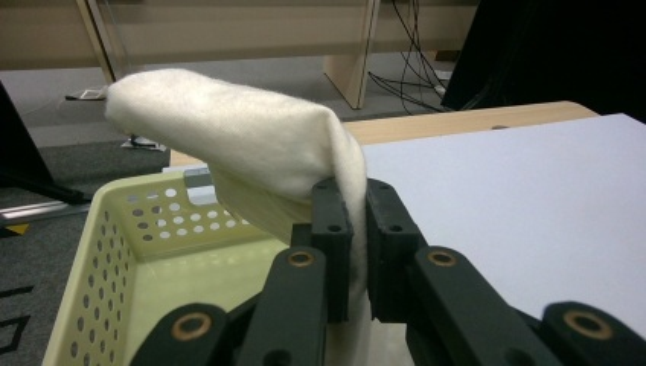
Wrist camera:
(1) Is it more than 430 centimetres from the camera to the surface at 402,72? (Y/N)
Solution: N
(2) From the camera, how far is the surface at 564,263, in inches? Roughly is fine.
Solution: roughly 13 inches
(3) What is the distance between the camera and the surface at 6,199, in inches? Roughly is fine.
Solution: roughly 47 inches
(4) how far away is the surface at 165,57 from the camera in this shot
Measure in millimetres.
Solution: roughly 1475 millimetres
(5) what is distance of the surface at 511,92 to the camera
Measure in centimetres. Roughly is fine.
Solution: roughly 142 centimetres
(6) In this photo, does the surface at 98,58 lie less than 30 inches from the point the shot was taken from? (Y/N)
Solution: N
